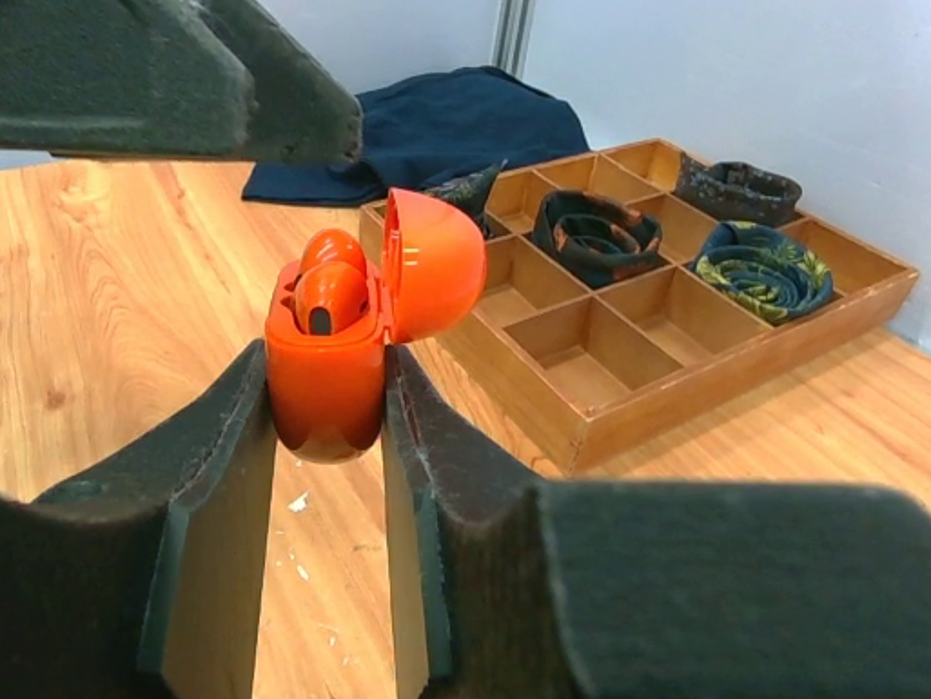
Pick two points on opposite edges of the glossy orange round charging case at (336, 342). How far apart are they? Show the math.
Physical size ≈ 4.7 cm
Edges: (276, 425), (441, 202)
Size in pixels = √((441 - 276)² + (425 - 202)²) = 277 px
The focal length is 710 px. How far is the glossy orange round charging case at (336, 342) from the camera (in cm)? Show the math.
Distance = focal length · physical size / size in pixels = 710 · 4.7 / 277 = 12.0 cm
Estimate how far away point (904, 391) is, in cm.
49.1
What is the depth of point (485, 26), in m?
0.902
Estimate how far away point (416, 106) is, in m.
0.810
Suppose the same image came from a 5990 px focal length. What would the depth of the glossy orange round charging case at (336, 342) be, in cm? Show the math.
Distance = focal length · physical size / size in pixels = 5990 · 4.7 / 277 = 101.6 cm
